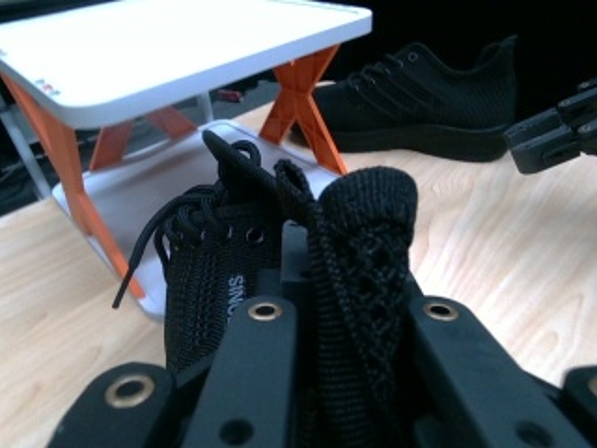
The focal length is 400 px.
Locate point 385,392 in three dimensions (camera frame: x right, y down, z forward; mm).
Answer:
(15, 30, 71)

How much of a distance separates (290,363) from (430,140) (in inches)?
17.63

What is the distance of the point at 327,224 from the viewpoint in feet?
0.27

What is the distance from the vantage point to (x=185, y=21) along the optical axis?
329 mm

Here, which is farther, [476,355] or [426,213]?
[426,213]

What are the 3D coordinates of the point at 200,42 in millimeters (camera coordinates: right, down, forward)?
(-69, -127, 280)

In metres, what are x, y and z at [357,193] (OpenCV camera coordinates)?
(0.012, -0.006, 0.084)

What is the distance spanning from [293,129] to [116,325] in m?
0.33

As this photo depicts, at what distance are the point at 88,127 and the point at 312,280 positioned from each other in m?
0.17

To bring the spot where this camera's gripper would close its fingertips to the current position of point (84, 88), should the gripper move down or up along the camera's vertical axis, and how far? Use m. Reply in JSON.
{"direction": "up", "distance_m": 0.080}

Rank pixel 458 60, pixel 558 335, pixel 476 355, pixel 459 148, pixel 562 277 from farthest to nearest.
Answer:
pixel 458 60 → pixel 459 148 → pixel 562 277 → pixel 558 335 → pixel 476 355

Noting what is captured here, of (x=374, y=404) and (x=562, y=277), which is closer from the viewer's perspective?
(x=374, y=404)

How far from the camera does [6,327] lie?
0.31 metres

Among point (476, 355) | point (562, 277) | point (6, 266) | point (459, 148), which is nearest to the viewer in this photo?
point (476, 355)

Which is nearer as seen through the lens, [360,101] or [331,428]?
[331,428]

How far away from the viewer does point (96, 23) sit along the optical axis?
0.34 m

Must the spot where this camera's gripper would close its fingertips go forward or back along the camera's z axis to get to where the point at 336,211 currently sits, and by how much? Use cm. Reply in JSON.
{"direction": "back", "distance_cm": 2.9}

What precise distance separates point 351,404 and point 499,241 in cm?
33.1

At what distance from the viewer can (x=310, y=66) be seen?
389 millimetres

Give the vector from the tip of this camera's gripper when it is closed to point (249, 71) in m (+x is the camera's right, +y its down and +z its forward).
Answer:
(-0.038, -0.102, 0.141)

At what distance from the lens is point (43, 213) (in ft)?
1.39

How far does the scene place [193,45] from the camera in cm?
27.2

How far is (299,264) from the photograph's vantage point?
88mm

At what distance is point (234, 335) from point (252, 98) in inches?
94.25

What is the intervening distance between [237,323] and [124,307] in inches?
11.18

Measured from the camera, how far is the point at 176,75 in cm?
22.6

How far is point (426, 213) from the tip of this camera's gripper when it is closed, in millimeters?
304
